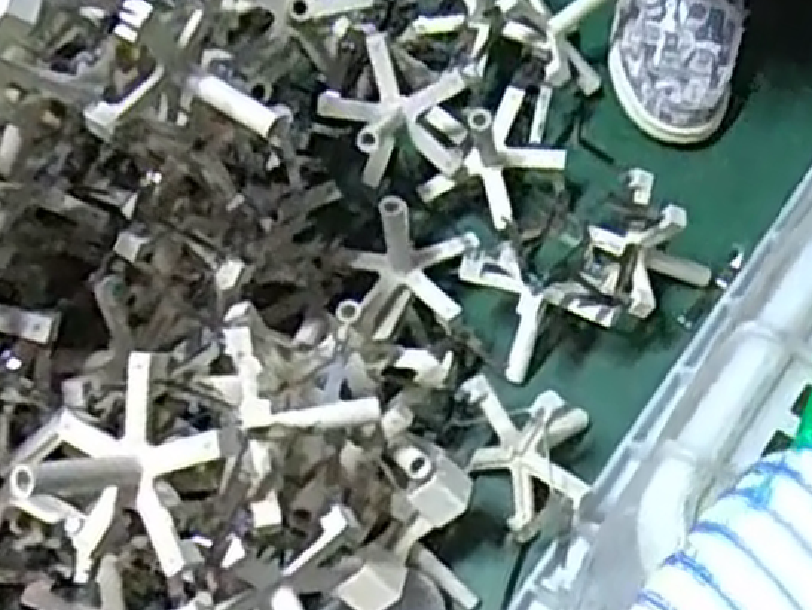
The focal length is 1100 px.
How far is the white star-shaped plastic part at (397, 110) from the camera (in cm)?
78.8
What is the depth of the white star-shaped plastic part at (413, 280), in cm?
73.7
